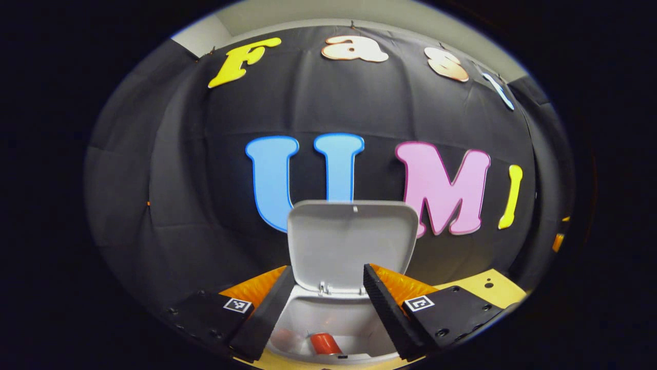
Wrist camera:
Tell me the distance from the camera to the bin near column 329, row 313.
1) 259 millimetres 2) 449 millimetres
1
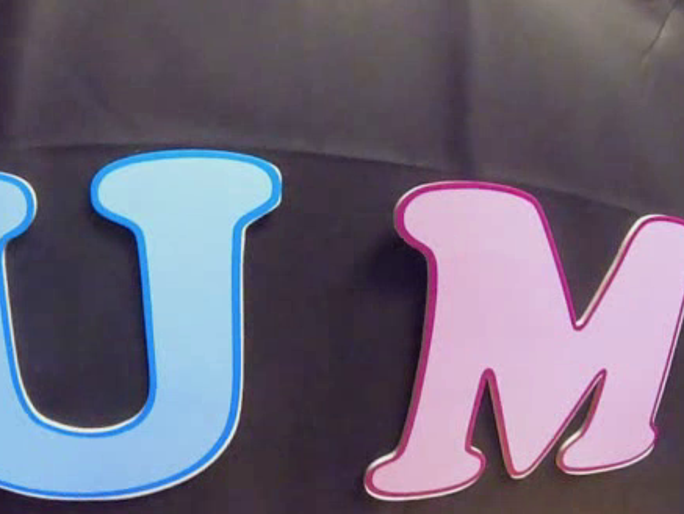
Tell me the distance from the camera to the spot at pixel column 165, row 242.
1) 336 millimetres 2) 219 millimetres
1
